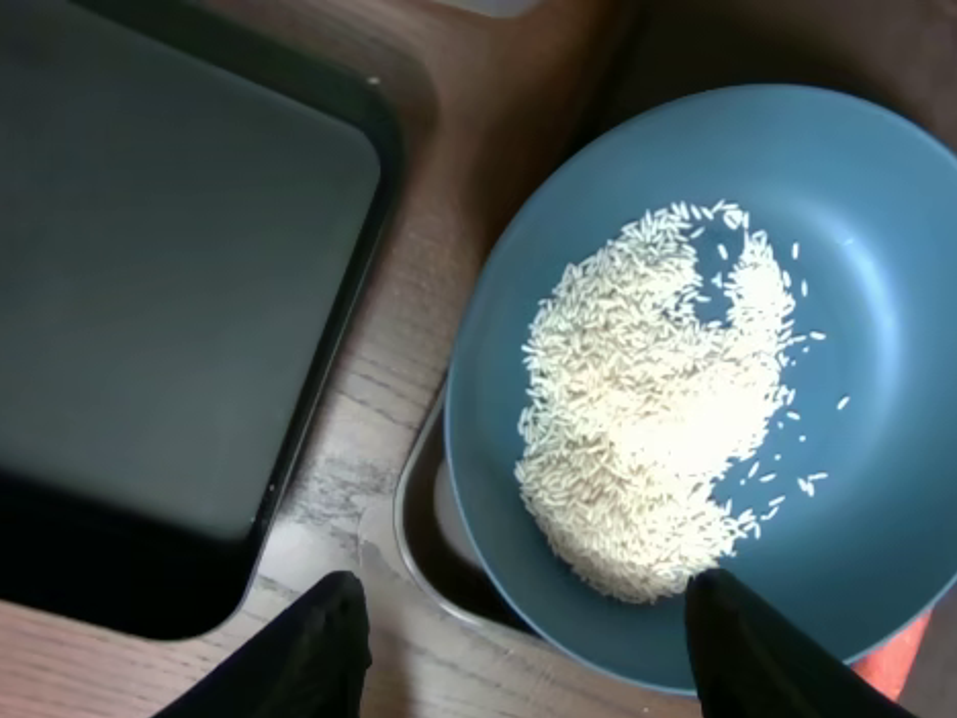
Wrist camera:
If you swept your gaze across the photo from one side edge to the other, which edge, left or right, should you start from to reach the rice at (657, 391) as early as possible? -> right
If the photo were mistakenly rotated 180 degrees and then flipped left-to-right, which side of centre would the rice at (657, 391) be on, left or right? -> right
